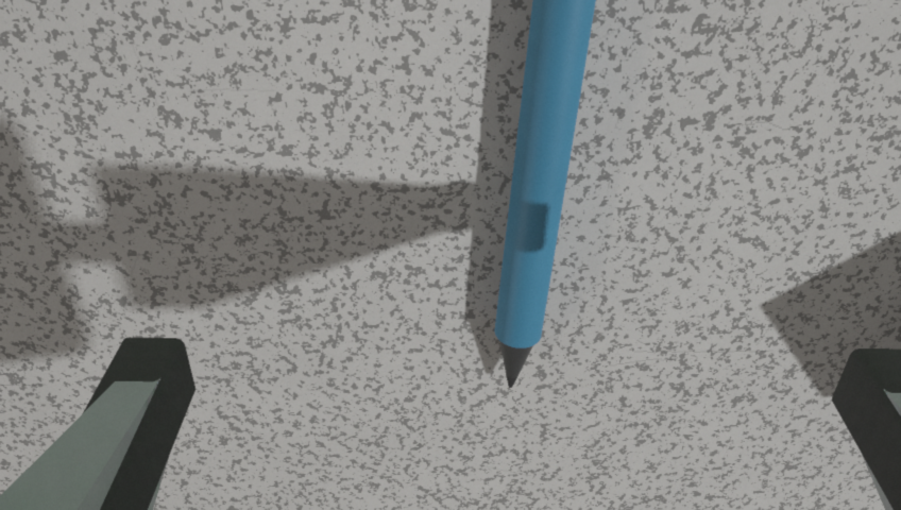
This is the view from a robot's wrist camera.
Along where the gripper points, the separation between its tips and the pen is 4.8cm.
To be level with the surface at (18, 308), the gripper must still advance 5.6cm.
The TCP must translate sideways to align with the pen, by 0.8cm to the right.
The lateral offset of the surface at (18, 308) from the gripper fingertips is 11.1cm to the left.
